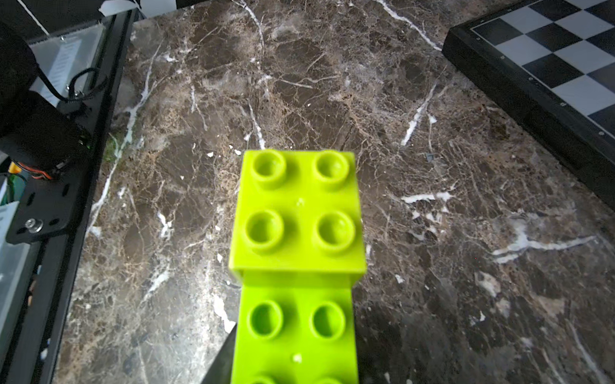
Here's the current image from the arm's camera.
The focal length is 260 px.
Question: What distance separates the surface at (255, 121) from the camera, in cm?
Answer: Approx. 28.2 cm.

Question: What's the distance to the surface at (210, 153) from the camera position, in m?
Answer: Approx. 0.269 m.

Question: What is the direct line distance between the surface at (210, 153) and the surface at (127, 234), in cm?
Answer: Approx. 10.8 cm.

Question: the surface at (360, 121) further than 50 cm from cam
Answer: No.

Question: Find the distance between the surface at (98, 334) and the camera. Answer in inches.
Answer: Approx. 7.8 in.

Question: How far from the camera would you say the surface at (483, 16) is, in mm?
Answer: Approx. 273 mm.

